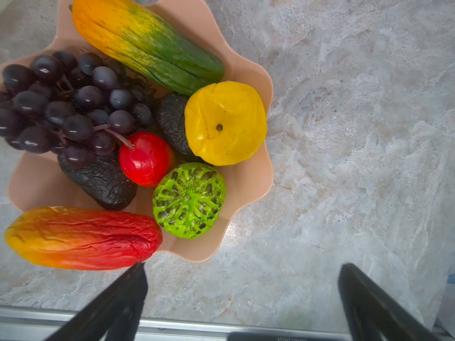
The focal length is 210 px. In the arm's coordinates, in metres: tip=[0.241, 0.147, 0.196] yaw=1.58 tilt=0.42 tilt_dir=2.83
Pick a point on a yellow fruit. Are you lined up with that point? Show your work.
Yellow fruit: pixel (225, 109)
Spot straight below the gripper: (230, 195)
Gap right in the picture: about -0.007 m
Gap up in the picture: about 0.081 m
Picture right, in the arm's axes = (cos(yaw), sin(yaw)) = (cos(1.58), sin(1.58)) = (-0.009, 1.000)
Picture up, in the arm's axes = (-sin(yaw), cos(yaw)) = (-1.000, -0.009)
Move = gap right * picture right + gap up * picture up = -0.007 * (-0.009, 1.000) + 0.081 * (-1.000, -0.009) = (-0.081, -0.008) m
Target = tip + move = (0.241, 0.147) + (-0.081, -0.008) = (0.160, 0.139) m
Length of the move = sqrt((-0.081)^2 + (-0.008)^2) = 0.081 m
Lined up (within 0.02 m)? 0.081 >= 0.02, so no
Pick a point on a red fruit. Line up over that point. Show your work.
Red fruit: pixel (146, 160)
Spot straight below the gripper: (230, 195)
Gap right in the picture: about -0.079 m
Gap up in the picture: about 0.042 m
Picture right, in the arm's axes = (cos(yaw), sin(yaw)) = (cos(1.58), sin(1.58)) = (-0.009, 1.000)
Picture up, in the arm's axes = (-sin(yaw), cos(yaw)) = (-1.000, -0.009)
Move = gap right * picture right + gap up * picture up = -0.079 * (-0.009, 1.000) + 0.042 * (-1.000, -0.009) = (-0.041, -0.079) m
Target = tip + move = (0.241, 0.147) + (-0.041, -0.079) = (0.200, 0.068) m
Length of the move = sqrt((-0.041)^2 + (-0.079)^2) = 0.089 m
Already lined up (within 0.02 m)? 0.089 >= 0.02, so no
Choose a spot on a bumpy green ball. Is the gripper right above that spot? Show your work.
Bumpy green ball: pixel (190, 191)
Spot straight below the gripper: (230, 195)
Gap right in the picture: about -0.039 m
Gap up in the picture: about 0.015 m
Picture right, in the arm's axes = (cos(yaw), sin(yaw)) = (cos(1.58), sin(1.58)) = (-0.009, 1.000)
Picture up, in the arm's axes = (-sin(yaw), cos(yaw)) = (-1.000, -0.009)
Move = gap right * picture right + gap up * picture up = -0.039 * (-0.009, 1.000) + 0.015 * (-1.000, -0.009) = (-0.015, -0.039) m
Target = tip + move = (0.241, 0.147) + (-0.015, -0.039) = (0.226, 0.108) m
Length of the move = sqrt((-0.015)^2 + (-0.039)^2) = 0.042 m
Lined up (within 0.02 m)? 0.042 >= 0.02, so no
